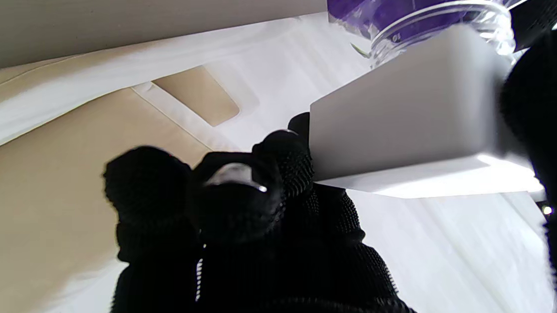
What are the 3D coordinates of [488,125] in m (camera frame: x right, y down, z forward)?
(0.051, -0.007, 0.066)

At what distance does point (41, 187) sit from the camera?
0.320 metres

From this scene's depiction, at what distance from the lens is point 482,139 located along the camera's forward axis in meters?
0.065

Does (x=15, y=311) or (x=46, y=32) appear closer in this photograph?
(x=15, y=311)

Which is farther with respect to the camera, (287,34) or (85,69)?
(287,34)

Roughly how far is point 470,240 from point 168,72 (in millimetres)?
728

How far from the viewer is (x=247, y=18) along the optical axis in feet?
1.781

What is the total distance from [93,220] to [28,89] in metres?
0.192

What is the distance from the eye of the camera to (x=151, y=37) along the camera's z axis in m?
0.442

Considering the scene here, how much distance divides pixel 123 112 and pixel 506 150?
427 mm

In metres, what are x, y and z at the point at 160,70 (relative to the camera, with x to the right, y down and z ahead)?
(-0.188, -0.137, 0.431)

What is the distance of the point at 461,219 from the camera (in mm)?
641

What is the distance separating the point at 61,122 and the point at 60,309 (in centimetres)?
22.2

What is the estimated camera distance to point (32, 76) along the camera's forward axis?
0.352m

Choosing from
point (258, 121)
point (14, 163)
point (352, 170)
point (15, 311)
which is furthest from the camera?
point (258, 121)

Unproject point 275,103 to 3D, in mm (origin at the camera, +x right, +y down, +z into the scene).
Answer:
(-5, -102, 526)

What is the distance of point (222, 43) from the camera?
0.510 metres

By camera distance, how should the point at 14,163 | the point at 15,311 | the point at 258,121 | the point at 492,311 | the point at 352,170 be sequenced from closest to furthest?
the point at 352,170, the point at 15,311, the point at 14,163, the point at 258,121, the point at 492,311

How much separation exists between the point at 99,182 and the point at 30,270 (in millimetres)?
113

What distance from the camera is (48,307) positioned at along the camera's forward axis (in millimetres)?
289

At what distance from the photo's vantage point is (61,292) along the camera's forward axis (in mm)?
296

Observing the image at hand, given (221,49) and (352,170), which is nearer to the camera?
(352,170)

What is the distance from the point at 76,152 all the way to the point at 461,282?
730mm
